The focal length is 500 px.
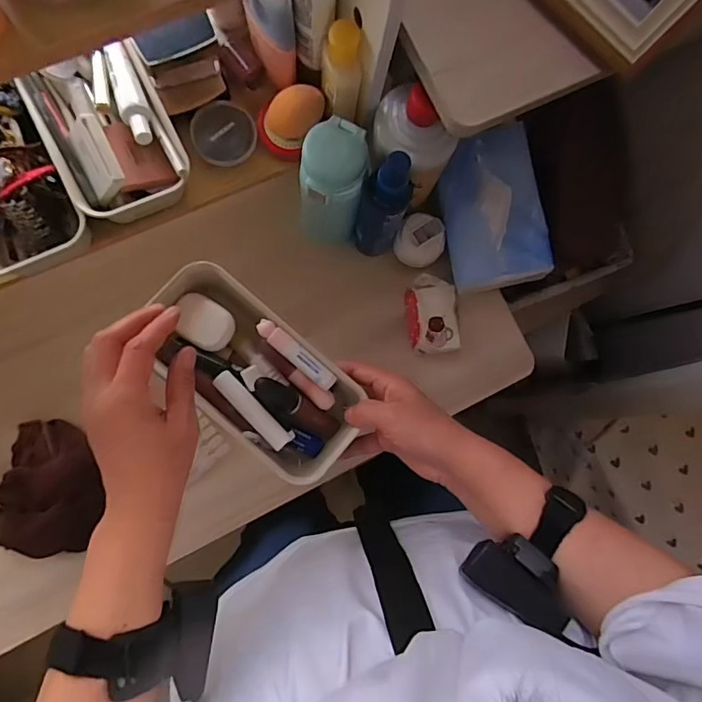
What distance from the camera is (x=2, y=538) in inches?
18.85

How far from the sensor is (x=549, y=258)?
0.527 metres

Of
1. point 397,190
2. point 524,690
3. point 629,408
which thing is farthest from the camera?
point 629,408

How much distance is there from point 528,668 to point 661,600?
14.1 centimetres

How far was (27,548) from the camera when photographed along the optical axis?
477mm

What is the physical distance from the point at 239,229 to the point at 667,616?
0.515 metres

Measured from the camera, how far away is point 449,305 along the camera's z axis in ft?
1.849

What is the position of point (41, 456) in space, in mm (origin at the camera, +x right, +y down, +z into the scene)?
(-305, 104, 491)

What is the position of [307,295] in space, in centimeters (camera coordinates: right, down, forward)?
(-5.0, -6.5, 57.5)

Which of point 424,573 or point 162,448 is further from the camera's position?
point 424,573

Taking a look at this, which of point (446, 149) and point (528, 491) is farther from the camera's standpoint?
point (446, 149)

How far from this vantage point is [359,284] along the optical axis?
0.580m

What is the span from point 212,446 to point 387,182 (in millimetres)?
325

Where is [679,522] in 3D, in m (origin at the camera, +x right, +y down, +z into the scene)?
(0.582, 0.305, 0.880)

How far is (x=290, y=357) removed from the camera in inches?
16.28

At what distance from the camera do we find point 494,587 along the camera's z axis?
13.59 inches

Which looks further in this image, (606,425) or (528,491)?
(606,425)

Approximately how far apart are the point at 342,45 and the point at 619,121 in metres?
0.355

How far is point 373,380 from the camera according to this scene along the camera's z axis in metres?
0.428

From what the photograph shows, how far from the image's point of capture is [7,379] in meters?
0.540

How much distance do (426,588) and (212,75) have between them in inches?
18.88

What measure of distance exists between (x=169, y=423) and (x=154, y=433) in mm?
12

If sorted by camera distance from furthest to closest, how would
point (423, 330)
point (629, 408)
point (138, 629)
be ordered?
point (629, 408) > point (423, 330) > point (138, 629)
